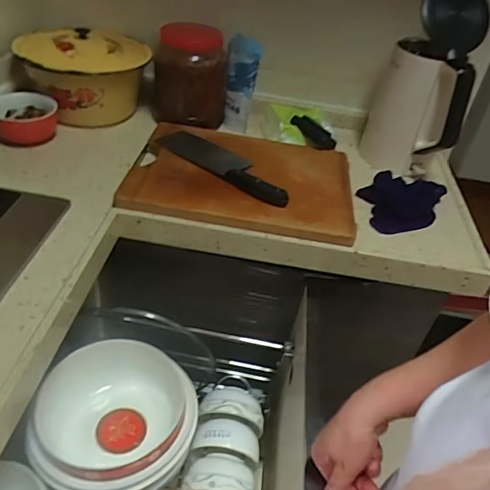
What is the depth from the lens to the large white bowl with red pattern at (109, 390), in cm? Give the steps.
Edges: (32, 412), (184, 412)
Real size parallel to the image plane ~ 21.6 cm
Size in pixels = 184 - 32 = 152 px
Focal length ~ 460 px
Distance from the camera = focal length * real size / size in pixels = 460 * 21.6 / 152 = 65.4 cm
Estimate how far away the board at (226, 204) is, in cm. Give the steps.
Edges: (117, 187), (356, 227)
Real size parallel to the image plane ~ 39.2 cm
Size in pixels = sqrt((356 - 117)**2 + (227 - 187)**2) = 242 px
Distance from the camera = focal length * real size / size in pixels = 460 * 39.2 / 242 = 74.5 cm
